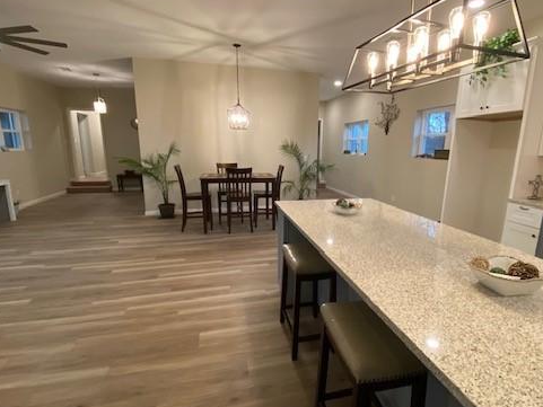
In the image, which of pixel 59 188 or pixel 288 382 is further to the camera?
pixel 59 188

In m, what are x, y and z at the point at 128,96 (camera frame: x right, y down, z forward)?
(-3.77, -2.87, 8.68)

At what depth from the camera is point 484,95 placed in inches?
120

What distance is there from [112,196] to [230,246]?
512 cm

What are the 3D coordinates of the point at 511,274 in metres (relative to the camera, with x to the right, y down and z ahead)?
(0.86, 0.25, 1.01)

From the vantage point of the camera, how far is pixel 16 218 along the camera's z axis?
568 cm

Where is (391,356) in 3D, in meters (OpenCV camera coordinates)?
(0.43, 0.55, 1.05)

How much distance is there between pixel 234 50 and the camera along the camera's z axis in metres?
4.66

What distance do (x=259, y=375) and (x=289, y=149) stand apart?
15.4 ft

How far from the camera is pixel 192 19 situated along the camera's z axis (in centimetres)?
360

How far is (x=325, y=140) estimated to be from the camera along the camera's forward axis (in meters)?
9.09

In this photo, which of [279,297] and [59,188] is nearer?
[279,297]

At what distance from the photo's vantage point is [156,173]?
5.54 metres

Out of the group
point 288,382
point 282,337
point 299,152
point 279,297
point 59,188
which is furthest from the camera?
point 59,188

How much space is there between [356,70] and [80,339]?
5.43 meters

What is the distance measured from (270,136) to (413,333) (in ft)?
17.9

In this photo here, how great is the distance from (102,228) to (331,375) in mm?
4449

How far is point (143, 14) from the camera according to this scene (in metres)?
3.50

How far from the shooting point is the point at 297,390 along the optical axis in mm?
1729

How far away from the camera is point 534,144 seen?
276 cm

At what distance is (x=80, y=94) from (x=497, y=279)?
31.9 ft

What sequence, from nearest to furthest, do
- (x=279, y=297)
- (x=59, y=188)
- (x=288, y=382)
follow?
1. (x=288, y=382)
2. (x=279, y=297)
3. (x=59, y=188)

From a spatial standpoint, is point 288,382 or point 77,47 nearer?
point 288,382
